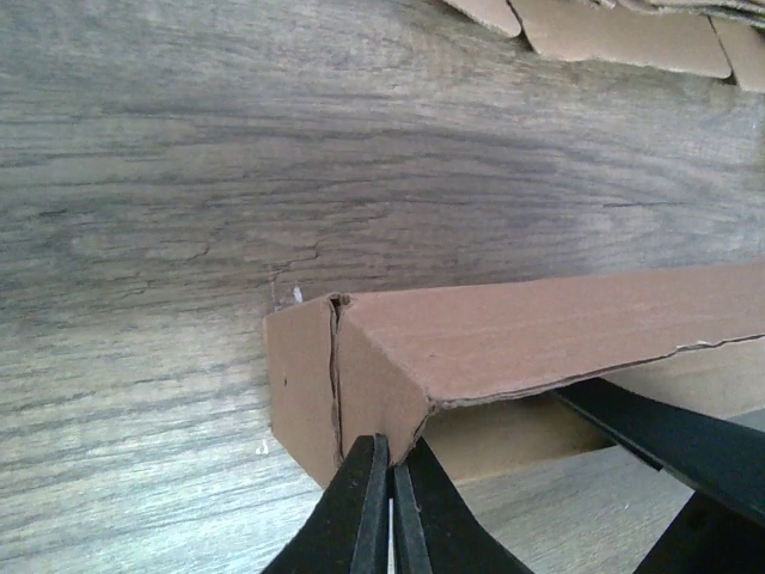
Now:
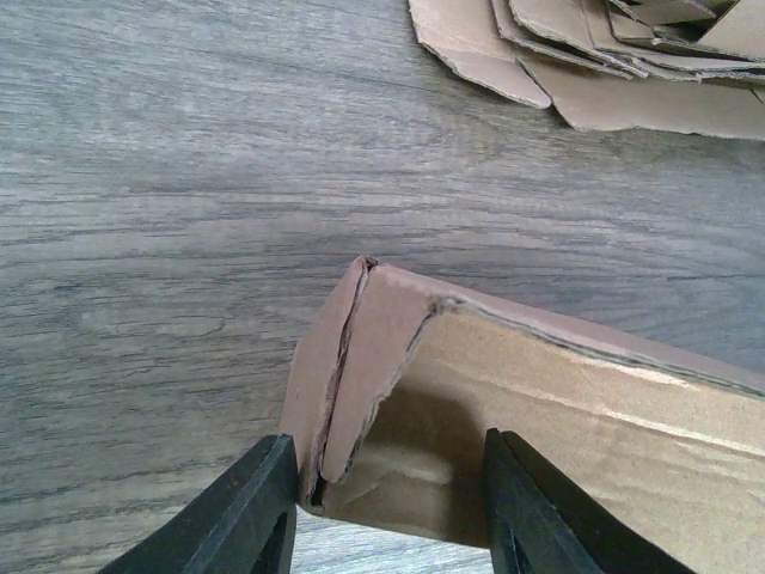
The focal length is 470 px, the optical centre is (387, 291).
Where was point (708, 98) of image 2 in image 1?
[666, 32]
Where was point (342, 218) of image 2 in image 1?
[316, 143]
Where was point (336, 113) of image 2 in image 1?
[308, 28]
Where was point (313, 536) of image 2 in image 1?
hidden
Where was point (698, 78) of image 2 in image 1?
[660, 12]
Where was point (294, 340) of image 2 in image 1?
[274, 262]
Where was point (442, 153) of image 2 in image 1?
[413, 76]
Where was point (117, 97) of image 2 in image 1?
[73, 0]
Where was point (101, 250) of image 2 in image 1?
[80, 175]
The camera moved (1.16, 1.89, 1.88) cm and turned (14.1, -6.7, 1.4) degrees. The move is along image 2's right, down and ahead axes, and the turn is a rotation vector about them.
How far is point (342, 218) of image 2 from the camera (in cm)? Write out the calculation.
Match in image 1: (316, 143)
Lens distortion: small
Without the rotation = (316, 143) rotated by (-14.1, 6.7, -1.4) degrees = (372, 265)
Parallax in y = 265 − 218 = 47 px
Pixels from centre = 265 − 291 = -26 px
Depth = (focal length × move down − pixels from centre × move ahead) / parallax = (470 × 1.89 − (-26) × 1.88) / 47 = (888.3 − (-48.88)) / 47 = 937.18 / 47 = 19.9 cm
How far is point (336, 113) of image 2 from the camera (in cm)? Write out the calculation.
Match in image 1: (308, 28)
Lens distortion: small
Without the rotation = (308, 28) rotated by (-14.1, 6.7, -1.4) degrees = (364, 167)
Parallax in y = 167 − 113 = 54 px
Pixels from centre = 167 − 291 = -124 px
Depth = (focal length × move down − pixels from centre × move ahead) / parallax = (470 × 1.89 − (-124) × 1.88) / 54 = (888.3 − (-233.12)) / 54 = 1121.42 / 54 = 20.8 cm
